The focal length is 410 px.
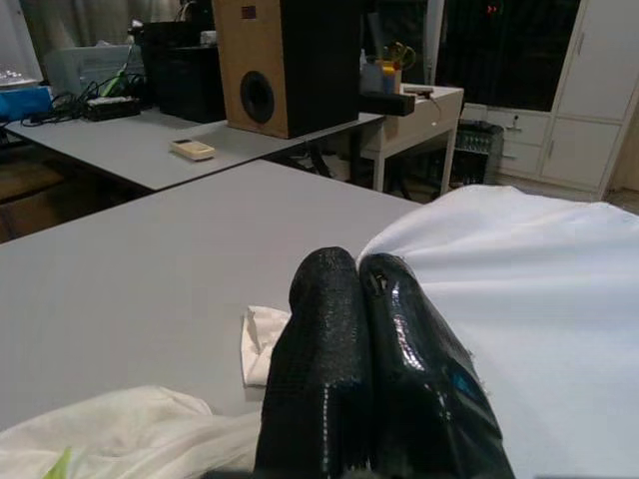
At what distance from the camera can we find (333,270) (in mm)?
81

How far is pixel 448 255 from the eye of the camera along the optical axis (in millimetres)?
116

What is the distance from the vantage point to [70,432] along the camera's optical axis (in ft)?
0.81

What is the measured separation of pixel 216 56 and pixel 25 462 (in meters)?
0.96

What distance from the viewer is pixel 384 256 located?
0.09 metres

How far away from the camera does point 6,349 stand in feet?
1.12

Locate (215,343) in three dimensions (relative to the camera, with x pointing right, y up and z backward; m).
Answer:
(-0.095, -0.087, -0.350)

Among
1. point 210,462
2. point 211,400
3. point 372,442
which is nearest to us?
point 372,442

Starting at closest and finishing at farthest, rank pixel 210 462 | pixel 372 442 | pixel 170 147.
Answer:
pixel 372 442, pixel 210 462, pixel 170 147

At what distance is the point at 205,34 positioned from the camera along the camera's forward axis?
103.2 cm

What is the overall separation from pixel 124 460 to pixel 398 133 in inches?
43.60

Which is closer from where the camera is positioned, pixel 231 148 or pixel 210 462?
pixel 210 462

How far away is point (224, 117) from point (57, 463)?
955 mm

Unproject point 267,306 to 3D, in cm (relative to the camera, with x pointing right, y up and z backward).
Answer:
(-5.6, -6.1, -39.3)

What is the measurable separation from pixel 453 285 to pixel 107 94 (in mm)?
1305

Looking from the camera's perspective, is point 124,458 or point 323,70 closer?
point 124,458

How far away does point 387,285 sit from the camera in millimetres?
76

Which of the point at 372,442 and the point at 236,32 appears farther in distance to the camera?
the point at 236,32

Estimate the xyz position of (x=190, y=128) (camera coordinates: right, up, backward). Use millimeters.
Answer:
(-332, 286, -993)

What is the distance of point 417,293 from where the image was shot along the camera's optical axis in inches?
2.93

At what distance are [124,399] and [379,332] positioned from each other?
259 millimetres

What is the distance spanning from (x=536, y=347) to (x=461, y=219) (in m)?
0.04

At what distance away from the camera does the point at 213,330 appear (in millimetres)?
364
